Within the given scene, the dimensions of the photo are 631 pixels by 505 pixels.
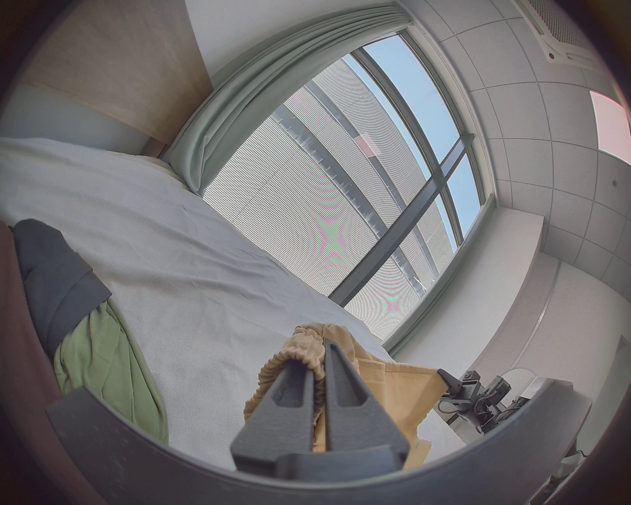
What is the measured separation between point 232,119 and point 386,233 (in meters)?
1.428

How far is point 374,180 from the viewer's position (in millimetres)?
1272

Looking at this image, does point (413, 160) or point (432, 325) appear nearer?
point (413, 160)

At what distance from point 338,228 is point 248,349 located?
3.696ft

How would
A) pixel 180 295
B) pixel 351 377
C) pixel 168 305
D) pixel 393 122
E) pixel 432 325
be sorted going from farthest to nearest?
pixel 432 325, pixel 393 122, pixel 180 295, pixel 168 305, pixel 351 377

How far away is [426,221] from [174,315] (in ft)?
6.234

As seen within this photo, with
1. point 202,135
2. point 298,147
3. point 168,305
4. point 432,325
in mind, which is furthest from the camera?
point 432,325

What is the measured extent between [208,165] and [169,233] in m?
0.622

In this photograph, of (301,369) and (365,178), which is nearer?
(301,369)

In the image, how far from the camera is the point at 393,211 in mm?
1450

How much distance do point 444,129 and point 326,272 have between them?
2074 mm

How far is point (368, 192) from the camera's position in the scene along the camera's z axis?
1.288m

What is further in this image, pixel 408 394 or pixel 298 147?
pixel 298 147

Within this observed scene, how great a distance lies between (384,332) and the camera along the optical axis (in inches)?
69.21

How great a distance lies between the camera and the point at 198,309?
10.18 inches

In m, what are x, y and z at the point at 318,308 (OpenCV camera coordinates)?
(0.018, 0.295, 0.867)

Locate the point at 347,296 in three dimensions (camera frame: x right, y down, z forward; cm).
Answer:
(27.1, 37.0, 139.0)

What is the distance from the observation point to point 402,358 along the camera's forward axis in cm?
162.4

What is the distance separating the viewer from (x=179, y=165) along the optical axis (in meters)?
0.644

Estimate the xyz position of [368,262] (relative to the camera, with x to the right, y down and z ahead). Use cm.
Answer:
(45.9, 8.6, 143.8)

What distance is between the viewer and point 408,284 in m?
1.656

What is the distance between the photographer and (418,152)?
1.350m

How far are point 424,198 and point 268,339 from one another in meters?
1.702
